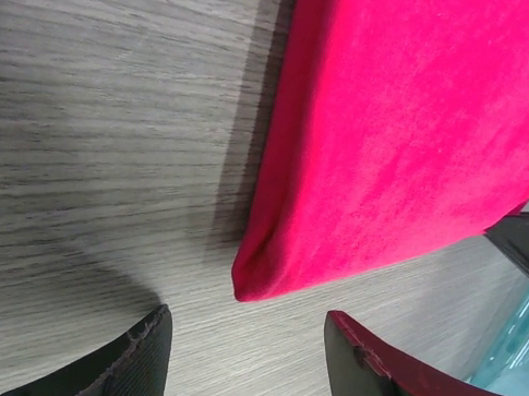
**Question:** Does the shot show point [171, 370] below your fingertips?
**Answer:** Yes.

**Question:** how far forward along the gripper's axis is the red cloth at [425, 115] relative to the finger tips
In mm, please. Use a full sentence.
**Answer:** Along the tool axis, the red cloth at [425, 115] sits beyond the tool tip by 63 mm.

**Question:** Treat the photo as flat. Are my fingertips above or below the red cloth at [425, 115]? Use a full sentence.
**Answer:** The fingertips appear below the red cloth at [425, 115] in the photo.

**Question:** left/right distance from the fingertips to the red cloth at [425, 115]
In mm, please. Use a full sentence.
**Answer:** I need to move sideways to line up with the red cloth at [425, 115], and the move is 66 mm right.

